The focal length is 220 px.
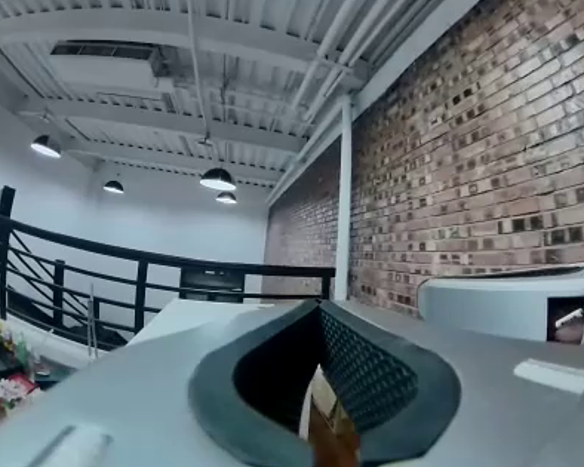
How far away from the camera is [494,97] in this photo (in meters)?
0.62

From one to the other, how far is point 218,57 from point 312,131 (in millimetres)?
1870

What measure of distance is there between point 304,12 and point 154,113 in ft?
9.28

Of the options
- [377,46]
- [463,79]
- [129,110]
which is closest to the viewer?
[463,79]

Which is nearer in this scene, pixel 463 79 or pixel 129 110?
pixel 463 79

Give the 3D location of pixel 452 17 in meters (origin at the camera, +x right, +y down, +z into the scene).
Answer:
(0.916, -1.230, 0.720)

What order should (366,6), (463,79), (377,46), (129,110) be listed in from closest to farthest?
(463,79) < (366,6) < (377,46) < (129,110)

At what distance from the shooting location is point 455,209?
0.89 m

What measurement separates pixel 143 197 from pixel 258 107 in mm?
4464

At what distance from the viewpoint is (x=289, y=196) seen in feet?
14.68

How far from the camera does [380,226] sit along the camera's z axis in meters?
1.48

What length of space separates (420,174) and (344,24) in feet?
4.99

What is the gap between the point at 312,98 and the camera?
2445mm

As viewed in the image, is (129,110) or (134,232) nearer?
(129,110)

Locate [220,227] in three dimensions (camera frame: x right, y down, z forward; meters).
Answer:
(-1.902, -0.128, 5.913)

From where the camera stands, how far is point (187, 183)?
5789 mm

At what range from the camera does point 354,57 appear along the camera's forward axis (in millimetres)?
1373

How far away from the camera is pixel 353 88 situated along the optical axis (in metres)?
1.85

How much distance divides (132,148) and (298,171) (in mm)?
4087

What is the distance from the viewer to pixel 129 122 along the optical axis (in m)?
2.90

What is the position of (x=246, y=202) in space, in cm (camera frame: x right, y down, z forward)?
(-124.0, -82.9, 606.9)

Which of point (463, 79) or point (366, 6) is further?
point (366, 6)

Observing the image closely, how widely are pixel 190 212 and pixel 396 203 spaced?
5.56m
